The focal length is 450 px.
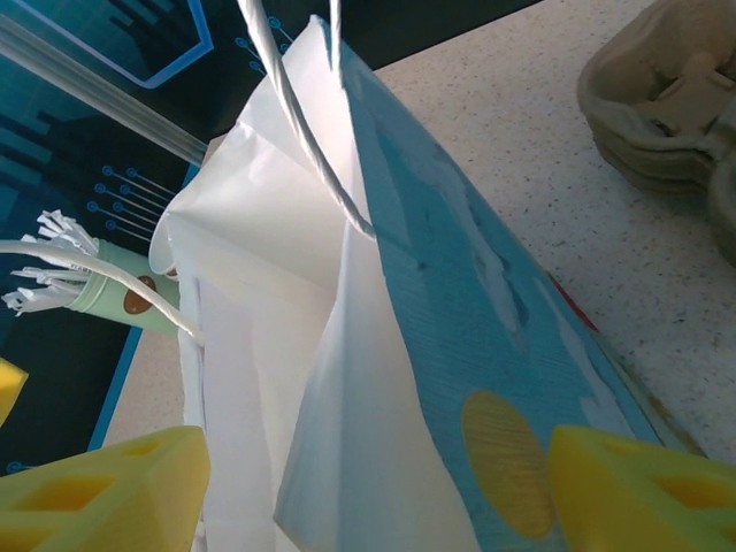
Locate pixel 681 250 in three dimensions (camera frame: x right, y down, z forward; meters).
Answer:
(0.215, -0.021, 0.308)

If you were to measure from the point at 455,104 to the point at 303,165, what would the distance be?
1.180 feet

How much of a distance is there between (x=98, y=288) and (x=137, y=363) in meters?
0.210

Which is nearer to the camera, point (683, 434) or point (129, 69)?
point (683, 434)

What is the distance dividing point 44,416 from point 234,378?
77.7 cm

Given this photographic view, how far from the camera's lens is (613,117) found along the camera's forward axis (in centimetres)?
27.0

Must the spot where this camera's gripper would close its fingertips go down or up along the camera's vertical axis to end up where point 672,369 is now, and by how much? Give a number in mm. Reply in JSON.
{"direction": "down", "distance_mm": 23}

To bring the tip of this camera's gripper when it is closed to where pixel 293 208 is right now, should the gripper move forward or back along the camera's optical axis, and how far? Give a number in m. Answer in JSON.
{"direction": "forward", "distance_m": 0.116}

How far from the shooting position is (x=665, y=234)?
1.043ft

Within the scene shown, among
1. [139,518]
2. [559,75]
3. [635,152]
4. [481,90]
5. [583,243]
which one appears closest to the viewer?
[139,518]

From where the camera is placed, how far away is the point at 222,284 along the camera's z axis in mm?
200

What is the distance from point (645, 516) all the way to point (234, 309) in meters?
0.168

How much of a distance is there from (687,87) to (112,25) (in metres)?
0.737

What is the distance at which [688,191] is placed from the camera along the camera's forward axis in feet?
0.887

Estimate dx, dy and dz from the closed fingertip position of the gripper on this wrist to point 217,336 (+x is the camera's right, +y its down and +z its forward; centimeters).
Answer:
(-6.3, -1.2, 9.0)

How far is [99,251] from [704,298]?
26.18 inches

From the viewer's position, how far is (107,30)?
670mm

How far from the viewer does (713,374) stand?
273mm

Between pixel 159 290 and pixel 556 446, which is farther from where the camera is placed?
pixel 159 290

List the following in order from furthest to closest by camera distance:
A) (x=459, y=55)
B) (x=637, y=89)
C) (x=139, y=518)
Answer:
(x=459, y=55) → (x=637, y=89) → (x=139, y=518)

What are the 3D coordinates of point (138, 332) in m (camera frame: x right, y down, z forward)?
(-0.427, 0.097, 0.827)

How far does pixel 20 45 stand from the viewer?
0.715m

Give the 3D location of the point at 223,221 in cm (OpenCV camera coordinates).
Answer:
(-6.8, -2.8, 21.0)

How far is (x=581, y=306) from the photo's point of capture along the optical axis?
1.106 feet

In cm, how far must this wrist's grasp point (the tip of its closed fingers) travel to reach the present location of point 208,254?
14.2

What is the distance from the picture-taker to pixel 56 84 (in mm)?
760

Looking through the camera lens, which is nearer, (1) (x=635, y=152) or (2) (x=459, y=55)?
(1) (x=635, y=152)
